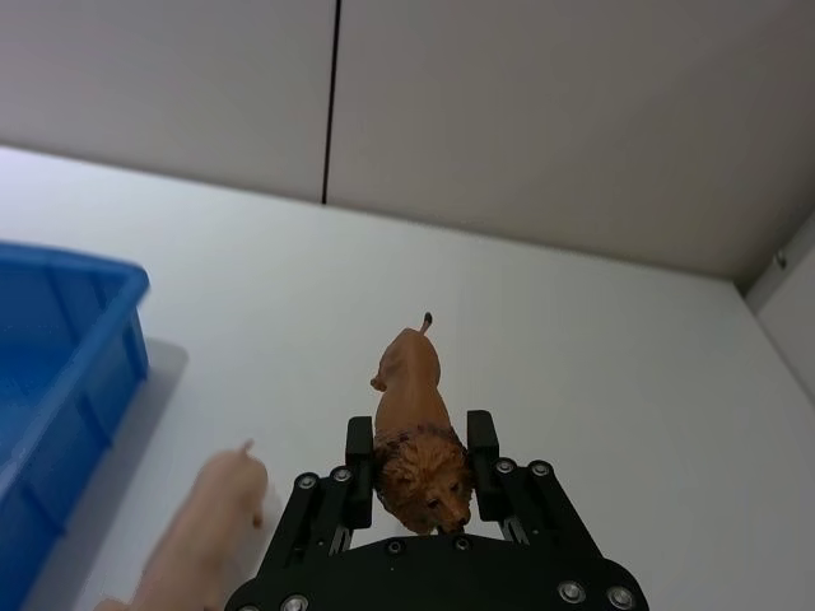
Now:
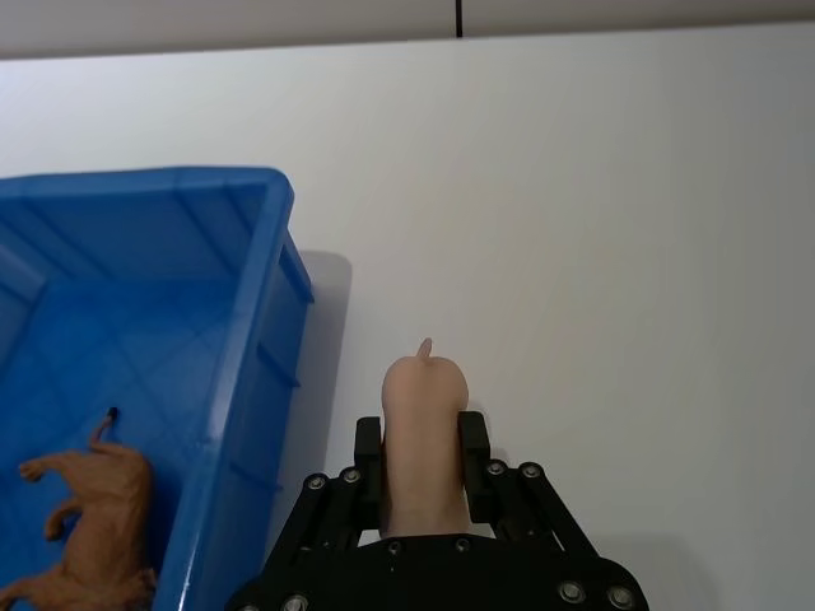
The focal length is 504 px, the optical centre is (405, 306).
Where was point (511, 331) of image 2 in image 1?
[306, 426]
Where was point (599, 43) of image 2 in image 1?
[423, 231]
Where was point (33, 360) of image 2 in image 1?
out of view
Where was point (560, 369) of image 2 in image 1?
[338, 459]
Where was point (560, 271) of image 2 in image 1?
[356, 386]
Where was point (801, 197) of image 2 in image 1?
[533, 361]
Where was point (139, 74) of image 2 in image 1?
[38, 166]
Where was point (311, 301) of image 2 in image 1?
[144, 377]
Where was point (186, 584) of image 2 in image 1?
out of view
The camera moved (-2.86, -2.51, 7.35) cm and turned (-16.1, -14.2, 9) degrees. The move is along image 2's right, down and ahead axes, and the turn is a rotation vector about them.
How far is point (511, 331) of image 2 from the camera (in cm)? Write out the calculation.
Same point in image 1: (306, 426)
Lens distortion: small
Without the rotation = (306, 426) rotated by (16.1, 14.2, -9) degrees = (442, 285)
Shift in x = 442 − 511 = -69 px
Pixels from centre = 442 − 405 = 37 px
Depth = (focal length × move right − pixels from centre × move ahead) ÷ shift = (504 × (-2.86) − 37 × 7.35) ÷ (-69) = (-1441.44 − 271.95) ÷ (-69) = -1713.39 ÷ (-69) = 24.8 cm
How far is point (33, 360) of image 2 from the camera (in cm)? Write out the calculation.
Same point in image 1: out of view, so can't triangulate
Depth by eye ≈ 26.1 cm
